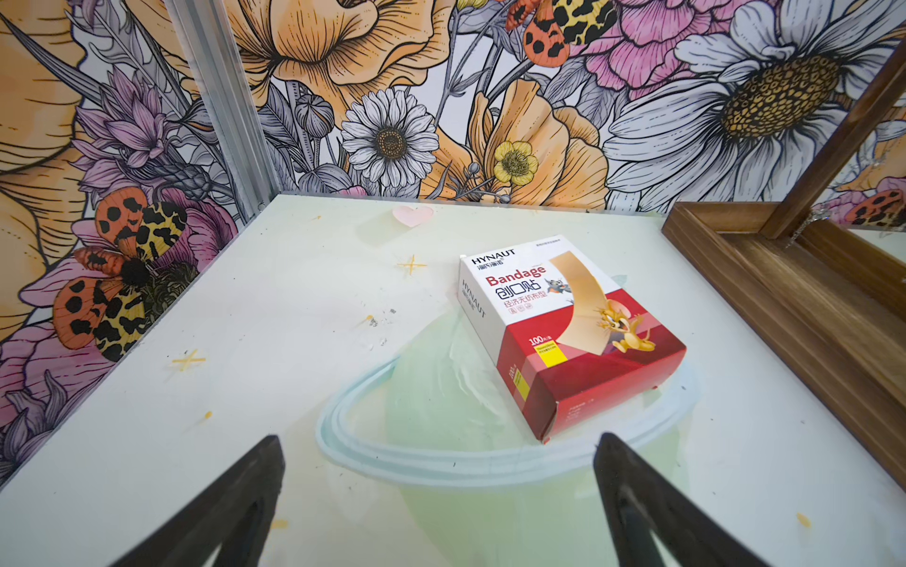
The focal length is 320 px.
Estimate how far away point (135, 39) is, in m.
0.287
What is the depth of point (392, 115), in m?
0.396
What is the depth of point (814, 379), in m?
0.230
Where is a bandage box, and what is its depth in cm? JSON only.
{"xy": [580, 349], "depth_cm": 19.9}
